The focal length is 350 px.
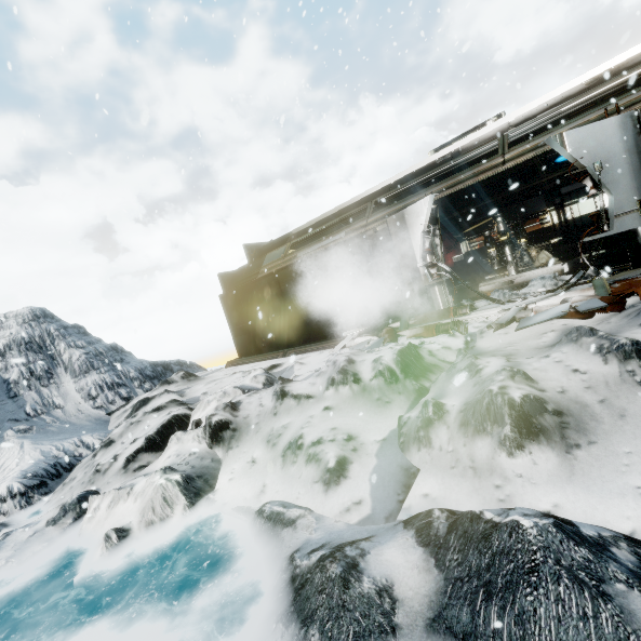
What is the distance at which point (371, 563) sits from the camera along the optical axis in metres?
2.74

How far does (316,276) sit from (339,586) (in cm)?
897

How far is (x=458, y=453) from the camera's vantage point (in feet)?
12.6

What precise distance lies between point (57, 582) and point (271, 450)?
10.8 ft

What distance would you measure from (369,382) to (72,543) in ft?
17.4

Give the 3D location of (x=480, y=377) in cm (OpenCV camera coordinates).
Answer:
(202, 73, 438)

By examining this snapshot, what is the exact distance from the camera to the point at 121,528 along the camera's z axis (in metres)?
4.74

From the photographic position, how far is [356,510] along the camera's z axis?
12.1 feet

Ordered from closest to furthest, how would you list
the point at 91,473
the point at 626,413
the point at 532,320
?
the point at 626,413, the point at 532,320, the point at 91,473

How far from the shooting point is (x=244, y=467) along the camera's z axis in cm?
537

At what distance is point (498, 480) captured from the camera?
11.1 ft

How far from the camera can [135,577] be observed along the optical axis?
4.25 metres

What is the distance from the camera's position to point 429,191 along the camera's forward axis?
8.75 meters

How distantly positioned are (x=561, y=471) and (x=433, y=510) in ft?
4.02

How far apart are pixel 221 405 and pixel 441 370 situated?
447cm

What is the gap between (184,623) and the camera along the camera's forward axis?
3.29 meters

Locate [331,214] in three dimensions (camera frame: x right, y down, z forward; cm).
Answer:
(41, -407, 1343)

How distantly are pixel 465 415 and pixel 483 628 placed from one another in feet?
7.08

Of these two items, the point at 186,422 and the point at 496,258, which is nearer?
the point at 186,422

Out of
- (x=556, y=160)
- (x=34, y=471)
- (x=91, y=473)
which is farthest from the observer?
(x=556, y=160)

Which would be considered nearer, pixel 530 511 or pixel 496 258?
pixel 530 511

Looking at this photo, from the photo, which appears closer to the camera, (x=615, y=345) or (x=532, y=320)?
(x=615, y=345)

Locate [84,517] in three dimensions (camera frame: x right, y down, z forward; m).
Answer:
(-3.99, 3.33, 5.71)
